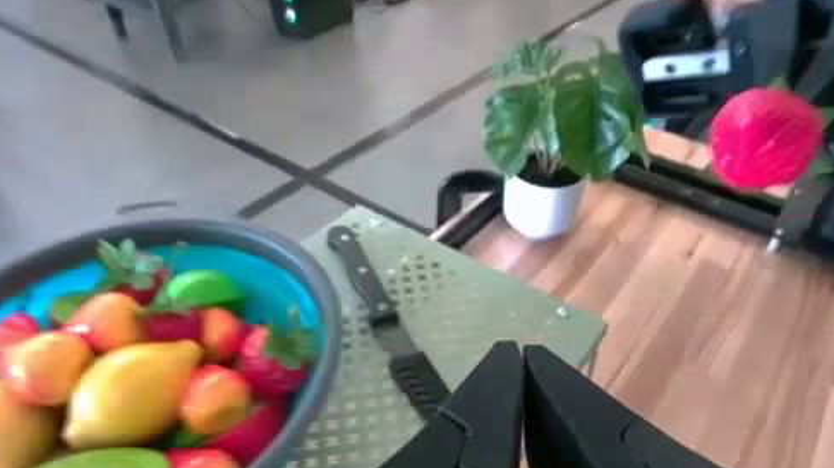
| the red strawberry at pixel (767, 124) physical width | 3 cm |
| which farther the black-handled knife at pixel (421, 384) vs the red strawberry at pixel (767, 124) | the black-handled knife |
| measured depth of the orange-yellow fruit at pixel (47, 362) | 24 cm |
